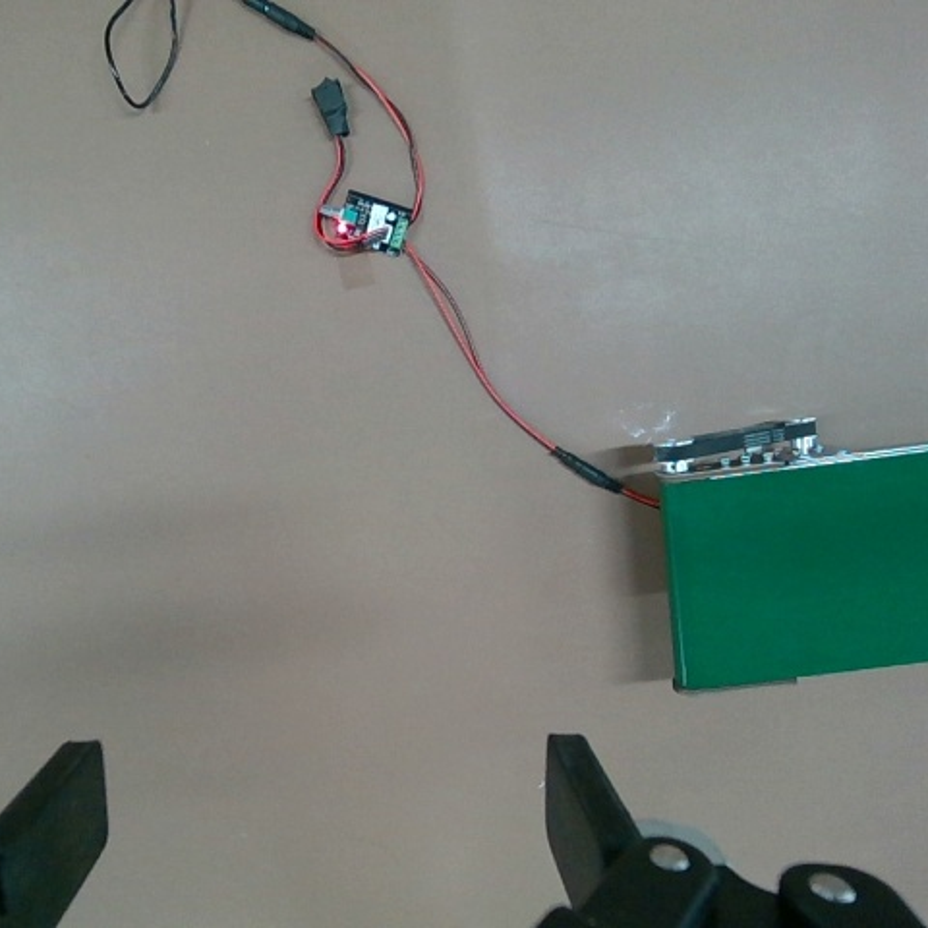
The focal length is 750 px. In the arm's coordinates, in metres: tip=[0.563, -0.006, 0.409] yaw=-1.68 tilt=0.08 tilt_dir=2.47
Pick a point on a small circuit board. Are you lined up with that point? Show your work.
Small circuit board: at (364, 213)
Spot straight below the gripper: (387, 468)
Gap right in the image ≈ -0.012 m
Gap up in the image ≈ 0.188 m
Image right, in the arm's axes = (cos(yaw), sin(yaw)) = (cos(-1.68), sin(-1.68)) = (-0.109, -0.994)
Image up, in the arm's axes = (-sin(yaw), cos(yaw)) = (0.994, -0.109)
Move = gap right * image right + gap up * image up = -0.012 * (-0.109, -0.994) + 0.188 * (0.994, -0.109) = (0.188, -0.009) m
Target = tip + move = (0.563, -0.006) + (0.188, -0.009) = (0.751, -0.015) m
Length of the move = sqrt(0.188^2 + (-0.009)^2) = 0.188 m
Lined up (within 0.02 m)? 0.188 >= 0.02, so no
